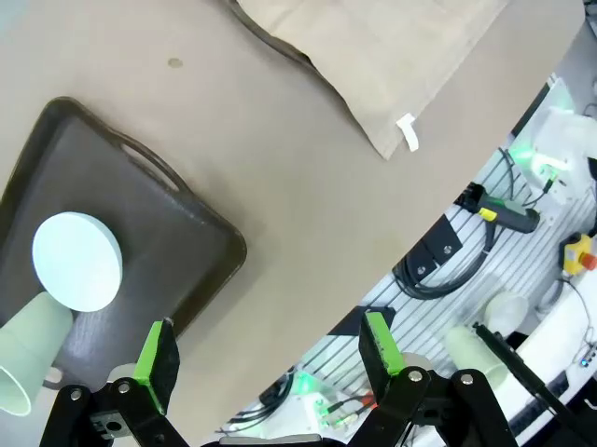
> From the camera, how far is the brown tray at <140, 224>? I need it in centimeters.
Estimated at 35.9 cm.
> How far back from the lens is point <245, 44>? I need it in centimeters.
I'd estimate 31.4 cm.
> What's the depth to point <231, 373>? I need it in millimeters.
Depth: 450 mm.
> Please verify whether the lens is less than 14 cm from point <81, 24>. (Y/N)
N.
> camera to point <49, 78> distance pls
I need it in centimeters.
28.9 cm from the camera.
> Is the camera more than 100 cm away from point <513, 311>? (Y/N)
N.
